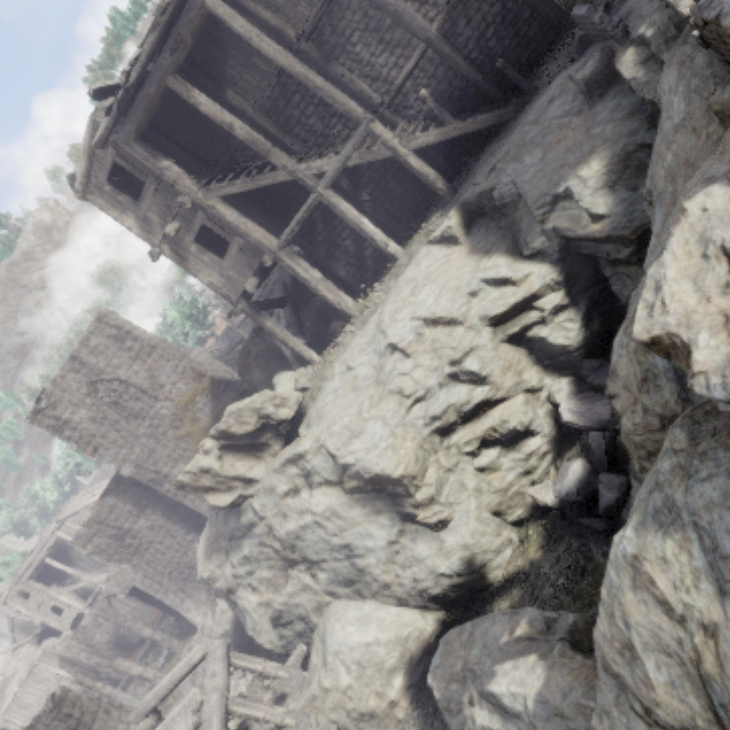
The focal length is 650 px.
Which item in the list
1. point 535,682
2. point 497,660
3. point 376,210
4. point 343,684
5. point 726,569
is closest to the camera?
point 726,569

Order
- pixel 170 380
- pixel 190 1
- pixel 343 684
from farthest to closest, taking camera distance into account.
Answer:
pixel 170 380 > pixel 190 1 > pixel 343 684

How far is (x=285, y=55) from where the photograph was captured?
692 inches

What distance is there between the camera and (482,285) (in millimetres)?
15617

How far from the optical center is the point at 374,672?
15771 mm

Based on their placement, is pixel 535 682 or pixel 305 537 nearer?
pixel 535 682

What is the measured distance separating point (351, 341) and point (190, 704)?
32.7 feet

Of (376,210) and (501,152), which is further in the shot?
(376,210)

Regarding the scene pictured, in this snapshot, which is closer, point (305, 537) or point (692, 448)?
point (692, 448)

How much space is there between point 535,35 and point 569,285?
8253 mm

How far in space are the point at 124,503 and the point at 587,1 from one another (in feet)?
96.9

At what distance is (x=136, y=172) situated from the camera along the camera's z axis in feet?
64.9

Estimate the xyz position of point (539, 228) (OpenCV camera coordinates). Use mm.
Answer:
(4145, -3177, 14844)

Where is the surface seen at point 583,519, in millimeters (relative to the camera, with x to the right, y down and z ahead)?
(4476, 3145, 12548)

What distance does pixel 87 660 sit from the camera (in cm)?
4956

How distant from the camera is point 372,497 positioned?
16182 mm

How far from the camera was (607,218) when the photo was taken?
510 inches

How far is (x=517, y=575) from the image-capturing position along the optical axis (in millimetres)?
14652

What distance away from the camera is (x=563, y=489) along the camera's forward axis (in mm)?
12999

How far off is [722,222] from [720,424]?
124 cm

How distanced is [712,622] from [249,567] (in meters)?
18.0

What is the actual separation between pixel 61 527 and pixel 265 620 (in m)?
43.9

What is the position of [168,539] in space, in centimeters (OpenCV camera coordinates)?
(-980, 897, 3419)
